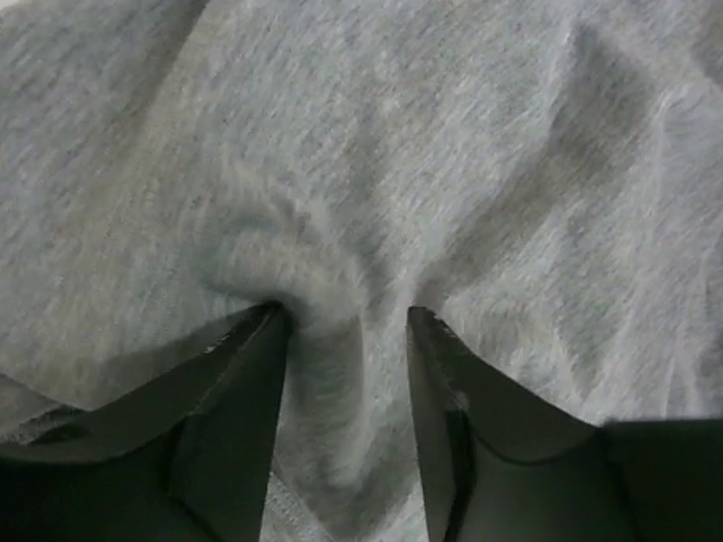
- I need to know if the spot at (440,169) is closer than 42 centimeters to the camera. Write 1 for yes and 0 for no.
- 1
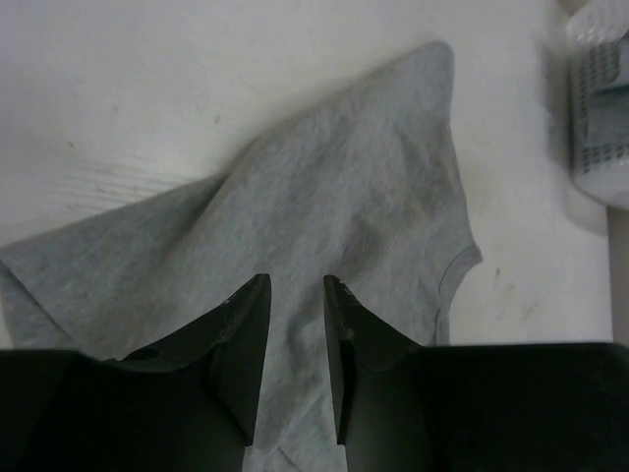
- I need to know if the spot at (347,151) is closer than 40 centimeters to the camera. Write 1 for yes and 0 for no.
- 1
